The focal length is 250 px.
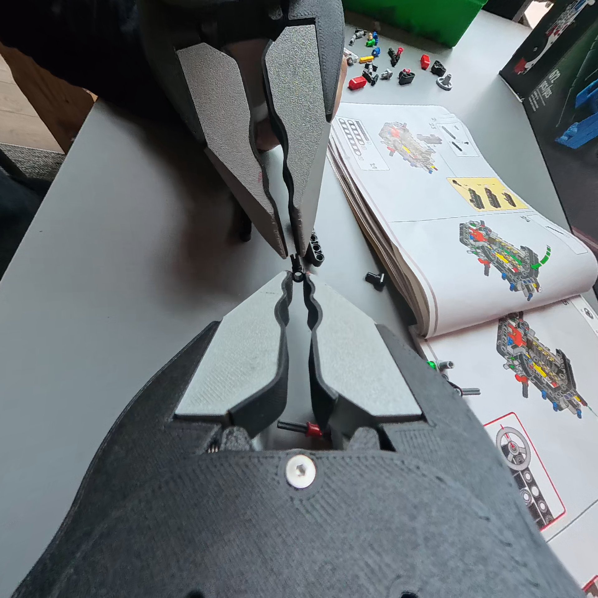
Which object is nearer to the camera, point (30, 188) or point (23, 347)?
point (23, 347)

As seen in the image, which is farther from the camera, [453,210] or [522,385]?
[453,210]

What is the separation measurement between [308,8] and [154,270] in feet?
0.525

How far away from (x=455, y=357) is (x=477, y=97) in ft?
1.303

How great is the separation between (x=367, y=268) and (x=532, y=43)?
47.0cm

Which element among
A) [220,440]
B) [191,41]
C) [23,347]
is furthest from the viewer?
[23,347]

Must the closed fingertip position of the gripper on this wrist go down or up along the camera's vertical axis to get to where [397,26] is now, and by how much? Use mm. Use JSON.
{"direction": "up", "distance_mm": 408}

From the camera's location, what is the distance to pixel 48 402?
128 mm

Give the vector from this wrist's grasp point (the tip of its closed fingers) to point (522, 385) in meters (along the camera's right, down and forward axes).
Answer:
(0.166, 0.078, 0.033)

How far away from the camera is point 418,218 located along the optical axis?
0.216 m

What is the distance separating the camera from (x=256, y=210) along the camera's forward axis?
12.8 cm

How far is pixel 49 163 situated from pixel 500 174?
1.373m

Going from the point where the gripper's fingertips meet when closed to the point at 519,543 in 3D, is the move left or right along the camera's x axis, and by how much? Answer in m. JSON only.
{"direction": "right", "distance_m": 0.039}

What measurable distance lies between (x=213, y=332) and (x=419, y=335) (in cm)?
15.2

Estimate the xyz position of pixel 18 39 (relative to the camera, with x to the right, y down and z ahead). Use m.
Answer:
(-0.221, -0.205, 0.198)

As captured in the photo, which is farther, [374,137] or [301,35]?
[374,137]

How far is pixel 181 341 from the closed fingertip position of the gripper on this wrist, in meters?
0.081

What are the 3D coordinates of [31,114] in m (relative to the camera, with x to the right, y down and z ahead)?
(-1.065, -0.737, 1.001)

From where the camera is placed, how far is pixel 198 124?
0.118 metres

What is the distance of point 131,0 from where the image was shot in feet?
0.587

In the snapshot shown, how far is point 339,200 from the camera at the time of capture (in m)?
0.227

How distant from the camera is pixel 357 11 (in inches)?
14.90

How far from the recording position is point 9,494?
11.3cm

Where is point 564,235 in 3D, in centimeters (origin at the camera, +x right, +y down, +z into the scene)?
(24.9, -6.0, 23.5)

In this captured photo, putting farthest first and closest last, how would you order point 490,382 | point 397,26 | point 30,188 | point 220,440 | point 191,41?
point 397,26
point 30,188
point 490,382
point 191,41
point 220,440

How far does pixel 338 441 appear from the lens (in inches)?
5.18

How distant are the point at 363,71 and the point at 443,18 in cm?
19.7
